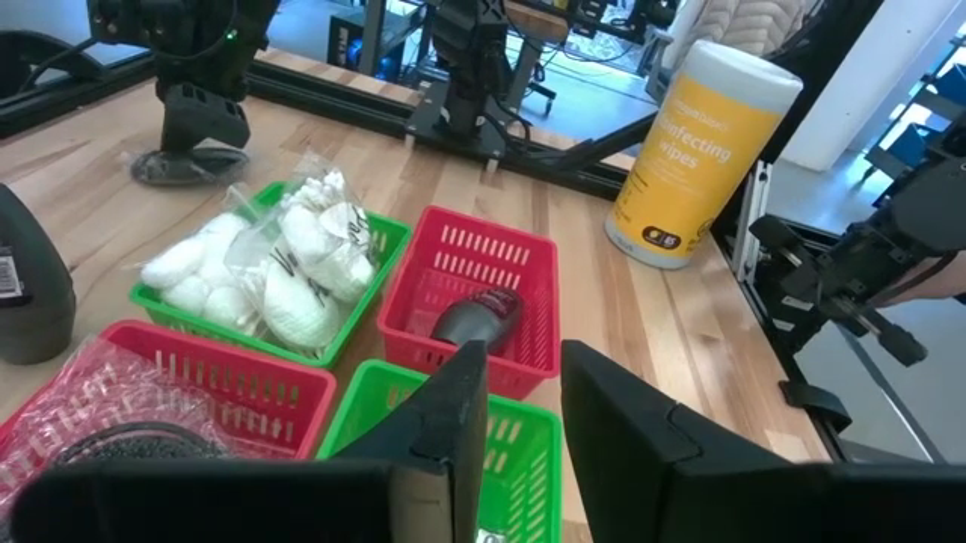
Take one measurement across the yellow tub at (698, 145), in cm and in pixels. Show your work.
Physical span ≈ 10.3 cm
Edge pixels: (650, 126), (740, 183)
Span in pixels = √((740 − 650)² + (183 − 126)²) = 107 px
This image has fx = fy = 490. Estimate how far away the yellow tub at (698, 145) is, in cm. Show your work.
Depth = focal length × physical span ÷ span in pixels = 490 × 10.3 ÷ 107 = 47.2 cm
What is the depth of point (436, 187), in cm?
54.7
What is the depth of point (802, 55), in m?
0.51
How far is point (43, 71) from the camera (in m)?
0.49
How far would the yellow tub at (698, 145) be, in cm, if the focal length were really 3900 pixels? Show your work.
Depth = focal length × physical span ÷ span in pixels = 3900 × 10.3 ÷ 107 = 375.4 cm
